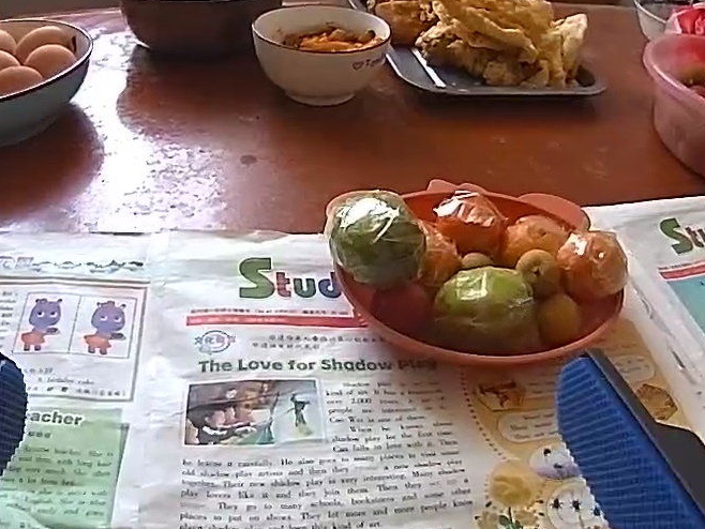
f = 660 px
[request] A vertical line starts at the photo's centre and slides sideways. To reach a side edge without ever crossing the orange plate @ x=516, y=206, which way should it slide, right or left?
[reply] left
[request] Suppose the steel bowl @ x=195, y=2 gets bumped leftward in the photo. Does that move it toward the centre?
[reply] no
